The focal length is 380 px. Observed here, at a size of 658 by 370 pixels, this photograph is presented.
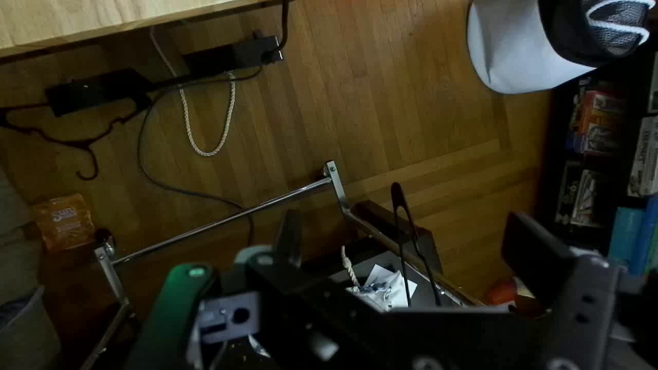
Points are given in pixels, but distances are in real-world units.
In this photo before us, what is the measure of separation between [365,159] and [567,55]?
26.42 inches

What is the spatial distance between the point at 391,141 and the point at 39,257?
3.796 ft

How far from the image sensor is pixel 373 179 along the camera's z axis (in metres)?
1.37

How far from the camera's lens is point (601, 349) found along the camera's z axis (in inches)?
2.98

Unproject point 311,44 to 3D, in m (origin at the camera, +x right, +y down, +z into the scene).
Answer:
(-0.067, -0.469, 1.249)

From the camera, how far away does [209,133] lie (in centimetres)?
119.6

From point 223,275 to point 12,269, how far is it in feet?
3.80

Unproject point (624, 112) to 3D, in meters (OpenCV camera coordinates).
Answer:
(1.075, -0.272, 1.385)

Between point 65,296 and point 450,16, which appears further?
point 450,16

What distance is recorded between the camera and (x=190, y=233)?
45.32 inches

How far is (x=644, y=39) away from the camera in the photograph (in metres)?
1.02

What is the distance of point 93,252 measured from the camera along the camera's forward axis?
1138 millimetres

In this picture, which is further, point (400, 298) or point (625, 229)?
point (625, 229)

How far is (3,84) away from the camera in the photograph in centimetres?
103.8

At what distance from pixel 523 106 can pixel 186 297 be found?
1.65 m

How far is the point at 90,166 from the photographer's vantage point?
3.675 ft

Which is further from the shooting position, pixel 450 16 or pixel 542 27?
pixel 450 16

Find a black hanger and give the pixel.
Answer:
(401,202)
